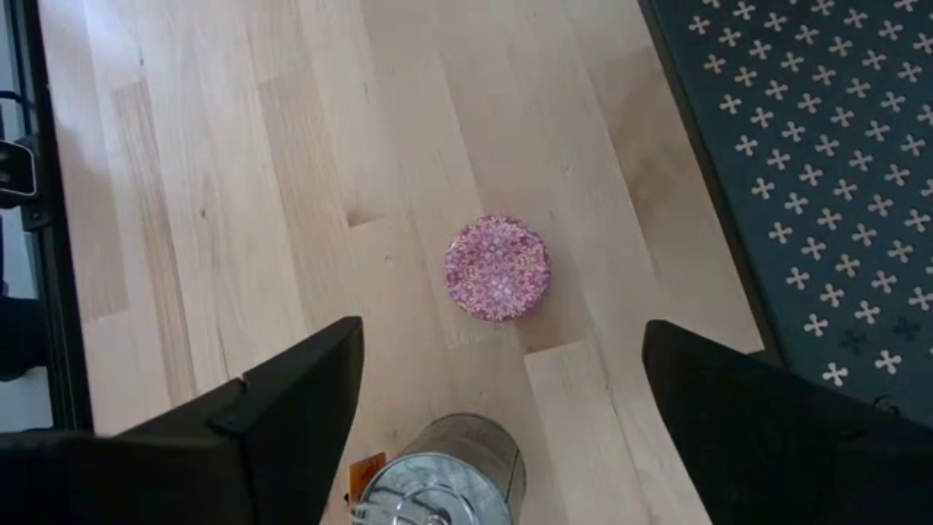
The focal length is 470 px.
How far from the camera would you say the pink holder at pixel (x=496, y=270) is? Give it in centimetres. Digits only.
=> 27.3
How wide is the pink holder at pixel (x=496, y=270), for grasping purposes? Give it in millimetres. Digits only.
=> 60
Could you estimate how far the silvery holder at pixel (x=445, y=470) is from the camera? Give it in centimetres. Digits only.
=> 21.9
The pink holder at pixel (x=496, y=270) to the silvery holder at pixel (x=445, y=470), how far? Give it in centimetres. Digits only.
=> 11.0
